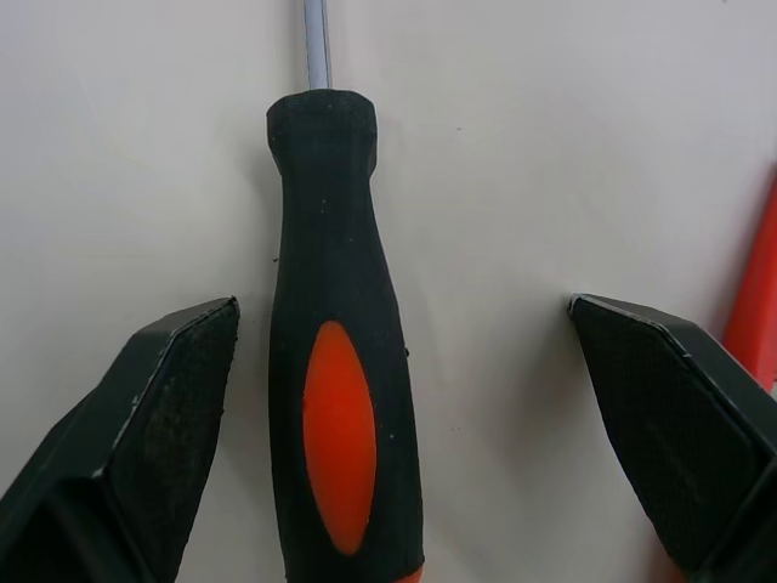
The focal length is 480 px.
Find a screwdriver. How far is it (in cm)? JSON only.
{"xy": [344, 446], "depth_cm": 7.3}
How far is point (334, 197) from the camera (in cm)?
8.9
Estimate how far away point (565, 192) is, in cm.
10.5
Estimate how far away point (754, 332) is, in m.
0.096
